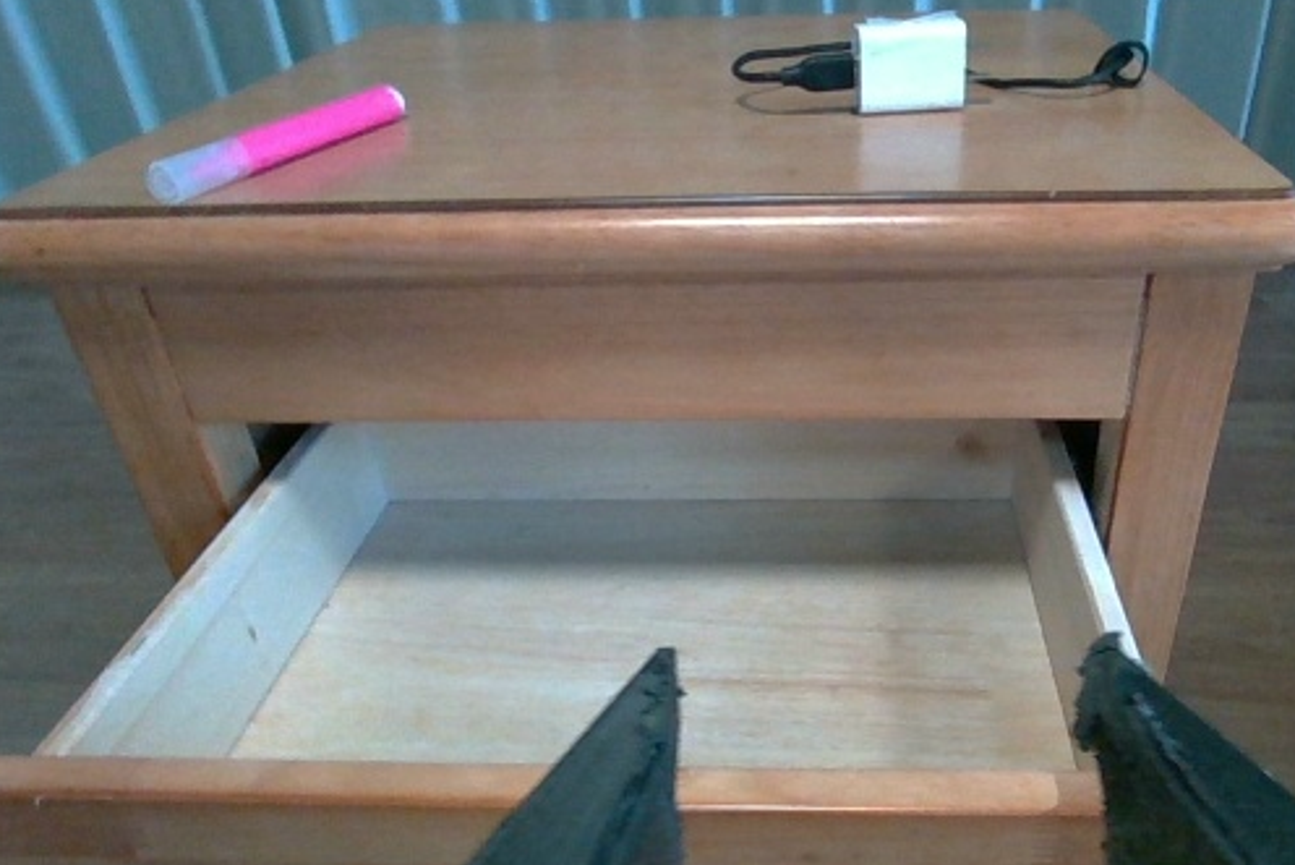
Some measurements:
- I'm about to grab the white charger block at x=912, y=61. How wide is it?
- 0.046 metres
